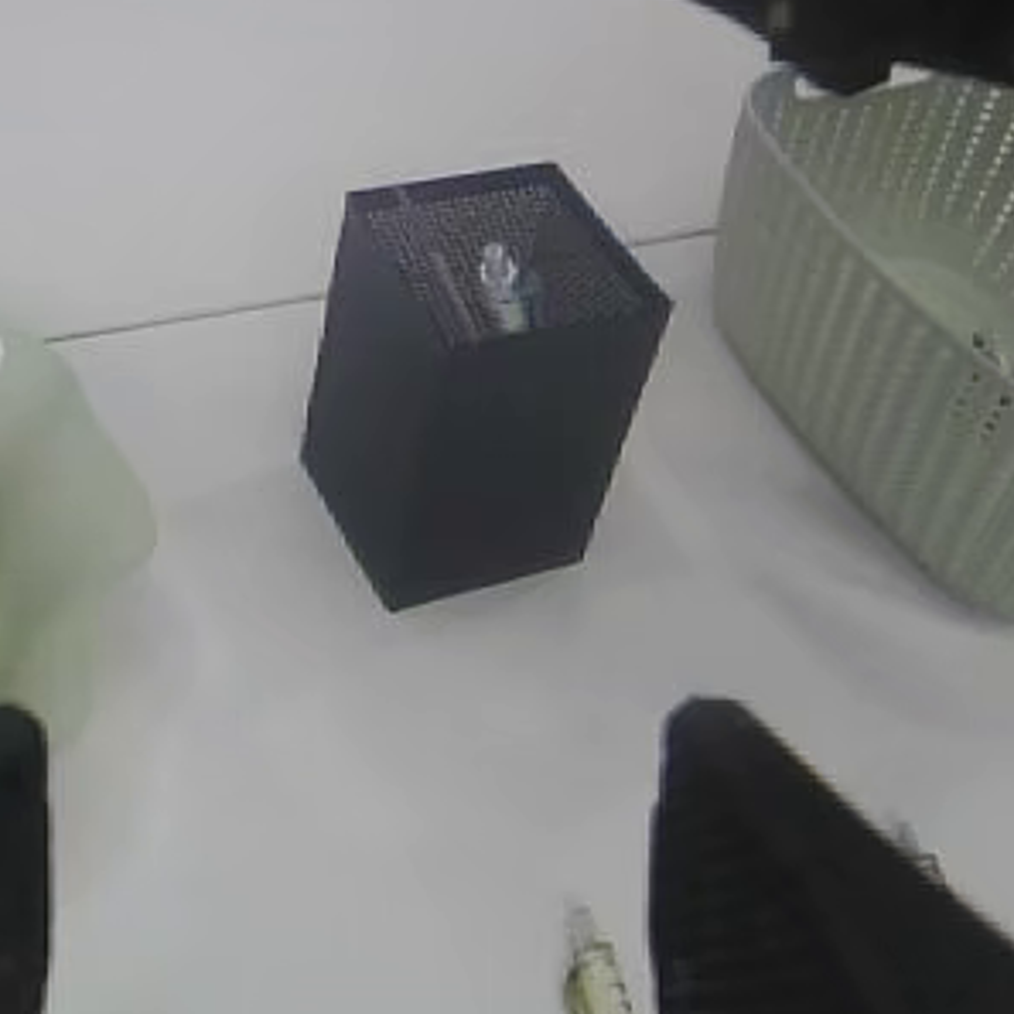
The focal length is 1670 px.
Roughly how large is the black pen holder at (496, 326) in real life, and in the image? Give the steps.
Real size: about 13.1 cm
Opposite edges: (449, 591), (522, 167)
Size in the image = sqrt((522 - 449)^2 + (591 - 167)^2) = 430 px
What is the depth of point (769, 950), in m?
0.093
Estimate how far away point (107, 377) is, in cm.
57.4
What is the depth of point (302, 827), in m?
0.454
